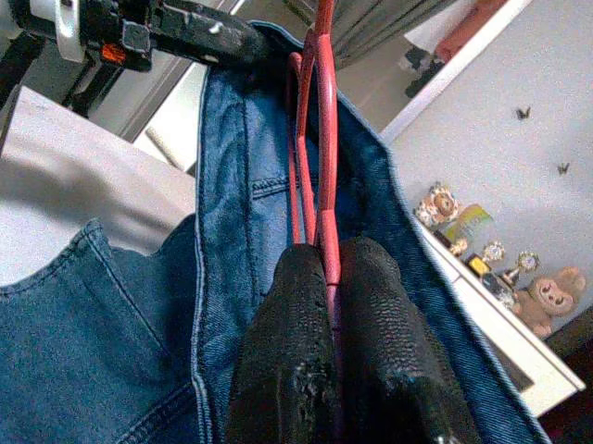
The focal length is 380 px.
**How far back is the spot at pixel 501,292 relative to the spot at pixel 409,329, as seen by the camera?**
Approximately 866 millimetres.

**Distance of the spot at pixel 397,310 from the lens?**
Approximately 65 millimetres.

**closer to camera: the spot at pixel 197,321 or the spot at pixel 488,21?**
The spot at pixel 197,321.

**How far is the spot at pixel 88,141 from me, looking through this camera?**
Approximately 424 millimetres.

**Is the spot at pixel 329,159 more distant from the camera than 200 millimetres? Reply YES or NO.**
NO.

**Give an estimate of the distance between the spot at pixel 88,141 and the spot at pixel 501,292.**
Approximately 945 millimetres.

